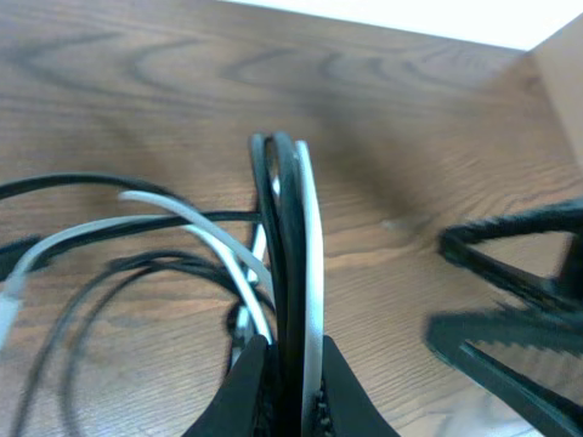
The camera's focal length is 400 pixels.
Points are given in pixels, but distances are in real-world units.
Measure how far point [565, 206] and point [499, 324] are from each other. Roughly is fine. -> Best guess: 9 cm.
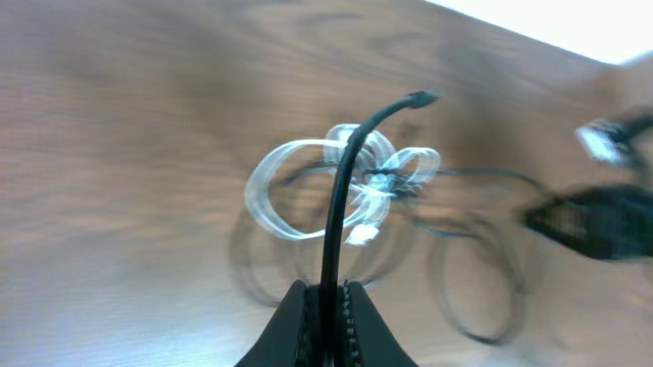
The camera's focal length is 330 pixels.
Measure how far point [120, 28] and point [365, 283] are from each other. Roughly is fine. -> Best guess: 37 cm.
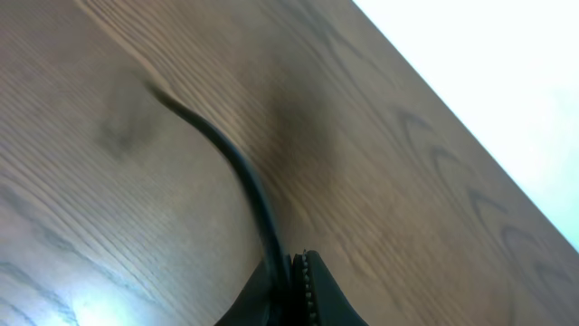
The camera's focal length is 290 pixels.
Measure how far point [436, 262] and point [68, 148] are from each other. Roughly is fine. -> Best guess: 53 cm.
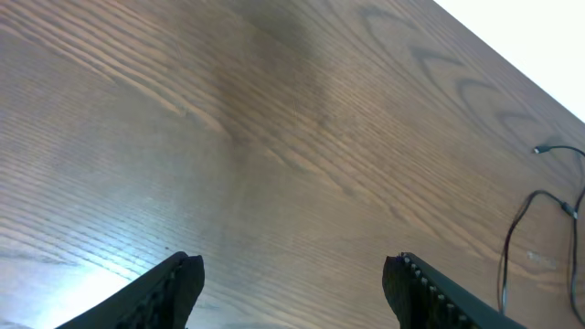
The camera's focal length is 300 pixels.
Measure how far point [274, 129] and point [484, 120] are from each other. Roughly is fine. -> Best guess: 38 cm.
